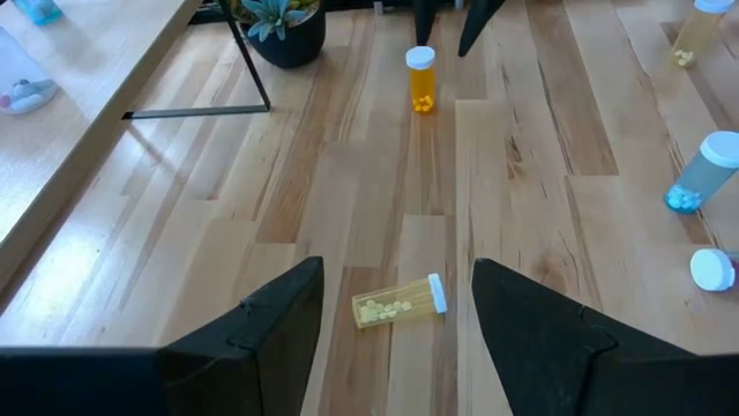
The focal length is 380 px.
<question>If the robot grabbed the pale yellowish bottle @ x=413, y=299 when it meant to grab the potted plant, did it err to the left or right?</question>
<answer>Right.</answer>
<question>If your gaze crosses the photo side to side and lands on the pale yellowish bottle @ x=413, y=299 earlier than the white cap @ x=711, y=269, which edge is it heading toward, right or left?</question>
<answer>Right.</answer>
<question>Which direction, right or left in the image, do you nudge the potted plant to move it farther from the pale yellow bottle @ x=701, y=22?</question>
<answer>Left.</answer>
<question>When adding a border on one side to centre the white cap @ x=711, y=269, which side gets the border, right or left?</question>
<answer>Right.</answer>
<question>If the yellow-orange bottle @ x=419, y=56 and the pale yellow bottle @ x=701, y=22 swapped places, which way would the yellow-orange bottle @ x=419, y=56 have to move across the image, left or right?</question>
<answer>Right.</answer>
